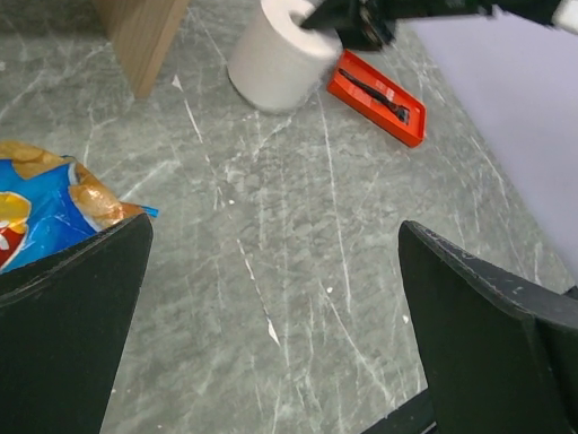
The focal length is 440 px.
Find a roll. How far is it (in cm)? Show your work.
Pixel: (280, 62)
Endpoints: (258, 107), (311, 4)
Size in pixels = sqrt((311 - 258)**2 + (107 - 4)**2) = 116 px
Real size ~ 14.8 cm
Distance from the camera = focal length * real size / size in pixels = 440 * 14.8 / 116 = 56.1 cm
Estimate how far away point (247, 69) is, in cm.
54.5
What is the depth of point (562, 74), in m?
0.782
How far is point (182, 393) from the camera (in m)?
0.353
